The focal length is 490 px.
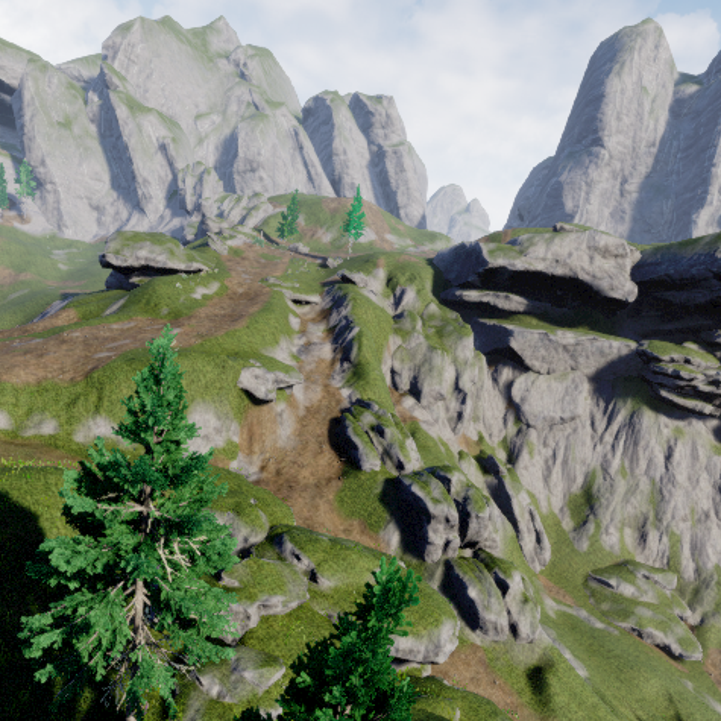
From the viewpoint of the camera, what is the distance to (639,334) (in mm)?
72211

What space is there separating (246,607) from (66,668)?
7726mm

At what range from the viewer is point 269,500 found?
2728 centimetres

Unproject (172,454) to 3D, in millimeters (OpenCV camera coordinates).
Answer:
(-5437, 2730, 13504)

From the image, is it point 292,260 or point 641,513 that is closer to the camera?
point 641,513

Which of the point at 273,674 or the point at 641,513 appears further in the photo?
the point at 641,513

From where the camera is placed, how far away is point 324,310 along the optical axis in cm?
6223

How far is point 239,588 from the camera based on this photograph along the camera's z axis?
18.9m

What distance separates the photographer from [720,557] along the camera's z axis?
5825cm

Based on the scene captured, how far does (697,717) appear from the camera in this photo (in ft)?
133

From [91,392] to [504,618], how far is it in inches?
1302

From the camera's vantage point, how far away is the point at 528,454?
6311cm

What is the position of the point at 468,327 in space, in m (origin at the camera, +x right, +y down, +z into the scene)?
(13.76, -4.08, 64.37)

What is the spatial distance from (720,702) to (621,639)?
9.37 meters

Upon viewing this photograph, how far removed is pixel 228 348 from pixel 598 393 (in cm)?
4946

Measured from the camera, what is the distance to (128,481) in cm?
1178

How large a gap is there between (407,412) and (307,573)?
35698 millimetres

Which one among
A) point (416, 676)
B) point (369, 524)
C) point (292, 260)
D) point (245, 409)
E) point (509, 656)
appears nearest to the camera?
point (416, 676)

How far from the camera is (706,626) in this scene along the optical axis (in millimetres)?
53416

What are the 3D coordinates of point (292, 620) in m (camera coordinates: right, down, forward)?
(-2.87, 10.87, 19.35)

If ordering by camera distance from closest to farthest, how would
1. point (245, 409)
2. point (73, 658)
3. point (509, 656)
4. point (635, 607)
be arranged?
point (73, 658)
point (509, 656)
point (245, 409)
point (635, 607)

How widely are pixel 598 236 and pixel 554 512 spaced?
3632cm
